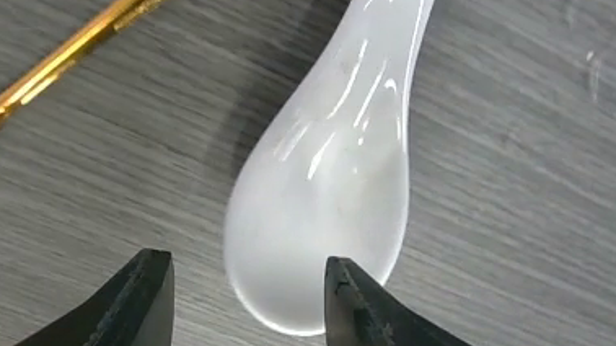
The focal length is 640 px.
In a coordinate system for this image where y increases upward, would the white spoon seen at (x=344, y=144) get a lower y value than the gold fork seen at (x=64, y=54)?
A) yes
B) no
A)
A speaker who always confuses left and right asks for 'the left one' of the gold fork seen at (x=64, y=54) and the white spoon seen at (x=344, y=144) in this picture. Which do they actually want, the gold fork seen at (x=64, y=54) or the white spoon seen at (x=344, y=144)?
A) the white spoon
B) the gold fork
A)
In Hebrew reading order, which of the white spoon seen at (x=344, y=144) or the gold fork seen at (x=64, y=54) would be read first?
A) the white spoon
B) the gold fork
A)
